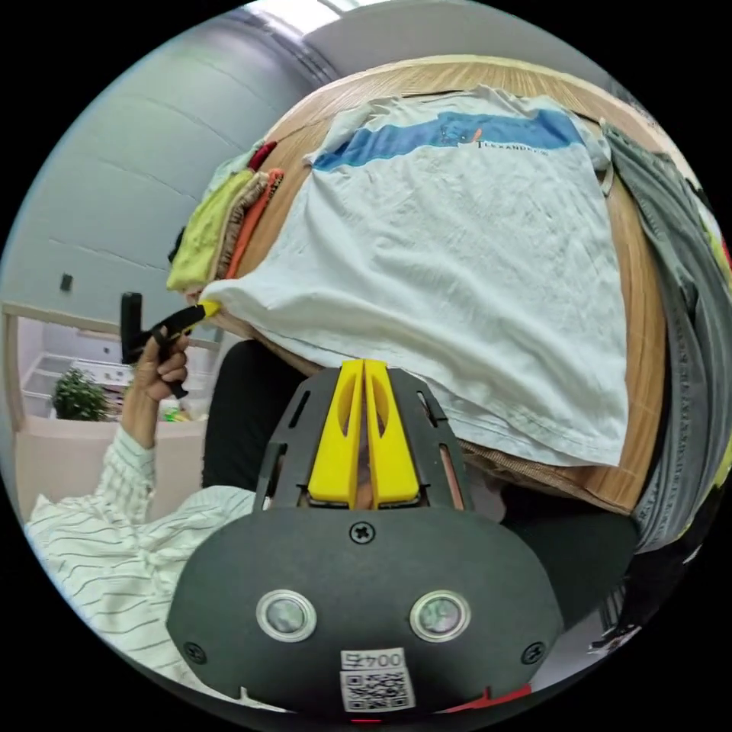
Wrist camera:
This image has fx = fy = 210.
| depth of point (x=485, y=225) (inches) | 7.4 |
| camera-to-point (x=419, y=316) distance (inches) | 8.5 |
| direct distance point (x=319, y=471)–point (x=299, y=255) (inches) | 13.7 |
